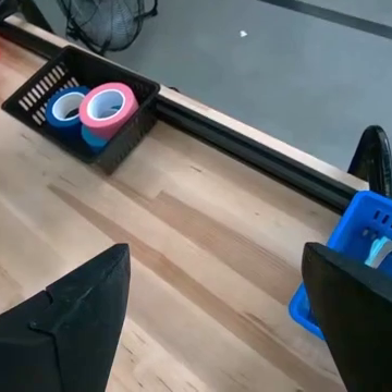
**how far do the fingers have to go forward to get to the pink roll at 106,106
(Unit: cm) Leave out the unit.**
30.5

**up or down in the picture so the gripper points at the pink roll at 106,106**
up

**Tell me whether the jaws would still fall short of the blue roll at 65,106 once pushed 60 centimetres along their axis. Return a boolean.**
False

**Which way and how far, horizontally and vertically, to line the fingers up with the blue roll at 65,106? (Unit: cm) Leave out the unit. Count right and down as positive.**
(-16.1, -0.6)

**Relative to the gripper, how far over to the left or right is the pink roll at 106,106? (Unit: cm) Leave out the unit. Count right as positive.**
-10.2

